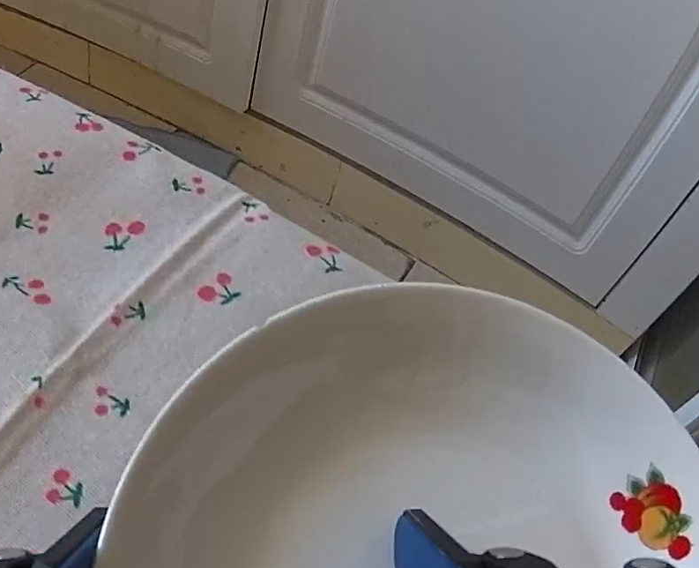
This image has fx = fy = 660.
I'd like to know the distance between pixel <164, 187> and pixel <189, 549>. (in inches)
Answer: 6.0 in
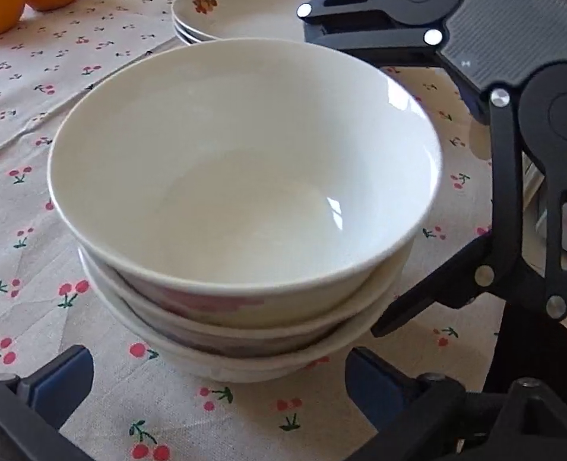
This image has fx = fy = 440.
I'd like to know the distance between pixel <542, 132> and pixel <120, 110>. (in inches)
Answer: 5.8 in
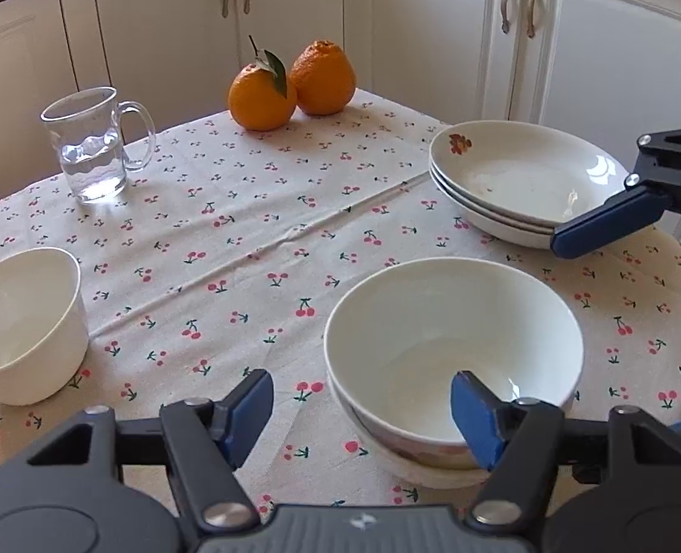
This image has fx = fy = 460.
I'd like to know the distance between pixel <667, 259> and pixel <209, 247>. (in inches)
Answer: 15.0 in
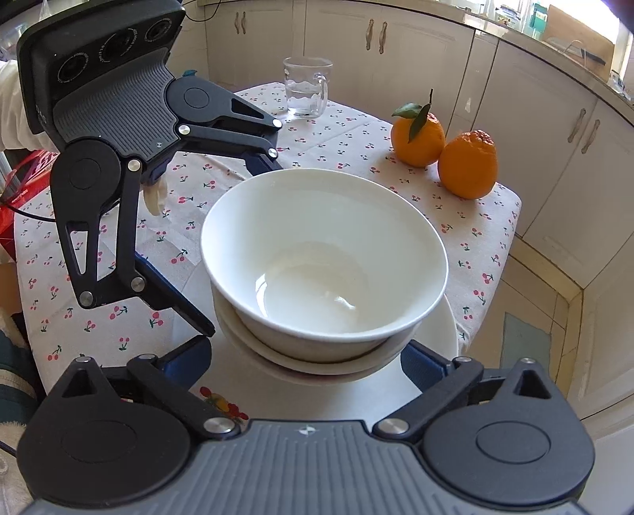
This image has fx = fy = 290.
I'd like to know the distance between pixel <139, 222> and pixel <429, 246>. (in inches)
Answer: 11.3 in
